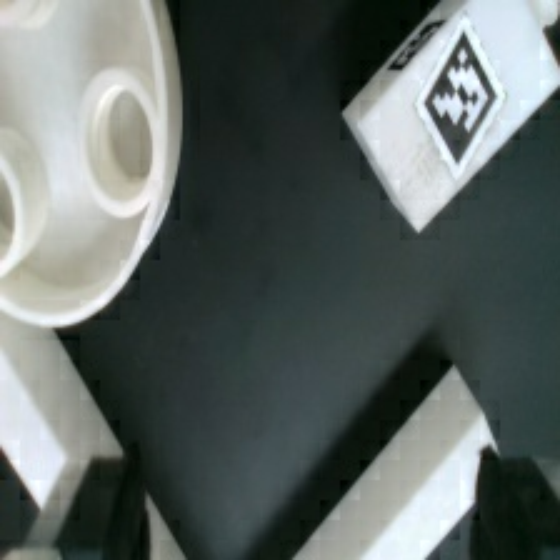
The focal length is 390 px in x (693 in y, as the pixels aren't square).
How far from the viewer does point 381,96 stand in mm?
151

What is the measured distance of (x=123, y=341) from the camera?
0.652 ft

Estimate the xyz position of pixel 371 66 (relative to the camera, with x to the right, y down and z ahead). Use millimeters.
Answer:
(40, -54, 182)

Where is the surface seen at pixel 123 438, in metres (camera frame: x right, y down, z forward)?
(-0.084, 0.048, 0.207)

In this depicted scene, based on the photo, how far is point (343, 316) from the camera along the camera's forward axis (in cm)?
20.1

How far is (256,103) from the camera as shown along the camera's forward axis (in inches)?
7.19

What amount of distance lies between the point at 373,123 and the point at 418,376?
0.302 feet

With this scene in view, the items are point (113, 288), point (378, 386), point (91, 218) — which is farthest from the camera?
point (378, 386)

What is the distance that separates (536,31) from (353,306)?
0.326 ft

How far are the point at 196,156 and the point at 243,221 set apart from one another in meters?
0.028

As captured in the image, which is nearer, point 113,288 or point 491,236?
point 113,288

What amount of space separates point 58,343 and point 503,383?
0.750 ft

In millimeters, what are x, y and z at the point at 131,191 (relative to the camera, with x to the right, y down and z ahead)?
(-64, -20, 167)

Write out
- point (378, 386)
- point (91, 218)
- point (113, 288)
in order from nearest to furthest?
1. point (113, 288)
2. point (91, 218)
3. point (378, 386)

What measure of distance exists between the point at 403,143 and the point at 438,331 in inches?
3.00

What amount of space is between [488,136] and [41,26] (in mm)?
185

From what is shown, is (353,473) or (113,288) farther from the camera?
(353,473)

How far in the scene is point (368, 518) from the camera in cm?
19.6

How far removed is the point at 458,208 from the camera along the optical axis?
19.4 cm

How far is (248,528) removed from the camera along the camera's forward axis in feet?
0.719

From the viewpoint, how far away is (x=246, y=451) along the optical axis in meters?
0.212

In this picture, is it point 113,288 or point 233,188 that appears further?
point 233,188

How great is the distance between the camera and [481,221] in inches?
7.70
